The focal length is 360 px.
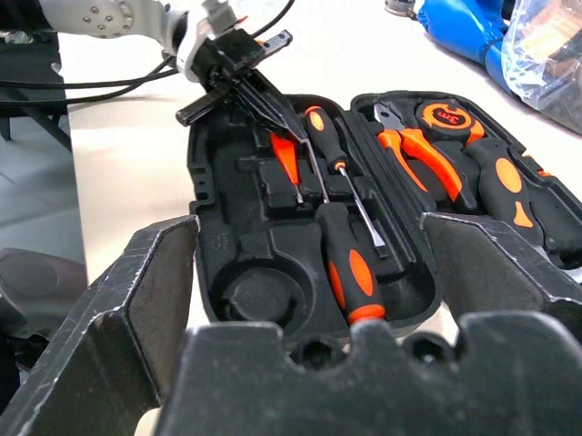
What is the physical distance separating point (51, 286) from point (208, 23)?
313 mm

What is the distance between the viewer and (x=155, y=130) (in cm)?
31.9

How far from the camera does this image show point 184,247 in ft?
0.291

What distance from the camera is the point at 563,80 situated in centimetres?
37.2

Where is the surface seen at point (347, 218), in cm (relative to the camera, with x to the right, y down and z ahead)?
(4.0, 0.2, 24.1)

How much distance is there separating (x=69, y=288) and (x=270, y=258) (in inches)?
11.69

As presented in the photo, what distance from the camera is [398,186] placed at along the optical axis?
10.33 inches

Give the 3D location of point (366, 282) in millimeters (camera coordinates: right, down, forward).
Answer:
(45, 38, 205)

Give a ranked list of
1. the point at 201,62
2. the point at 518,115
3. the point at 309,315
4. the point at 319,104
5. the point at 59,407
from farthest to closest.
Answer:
the point at 518,115
the point at 319,104
the point at 201,62
the point at 309,315
the point at 59,407

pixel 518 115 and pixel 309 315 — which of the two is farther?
pixel 518 115

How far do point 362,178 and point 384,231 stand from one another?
48mm

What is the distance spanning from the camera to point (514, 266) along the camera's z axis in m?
0.063

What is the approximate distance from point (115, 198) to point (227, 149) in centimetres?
9.4

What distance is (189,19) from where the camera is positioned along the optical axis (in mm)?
273

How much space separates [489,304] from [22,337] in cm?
44.4

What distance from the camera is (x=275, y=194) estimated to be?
0.254 metres

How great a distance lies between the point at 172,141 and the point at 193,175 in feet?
0.268

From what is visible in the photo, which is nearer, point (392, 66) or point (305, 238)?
point (305, 238)

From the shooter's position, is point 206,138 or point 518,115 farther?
point 518,115

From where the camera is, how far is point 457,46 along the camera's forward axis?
1.585ft

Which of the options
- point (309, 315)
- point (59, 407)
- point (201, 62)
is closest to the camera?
point (59, 407)

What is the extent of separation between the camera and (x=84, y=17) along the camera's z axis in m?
0.269

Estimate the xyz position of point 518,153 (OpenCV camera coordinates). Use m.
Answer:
(0.193, -0.052, 0.299)
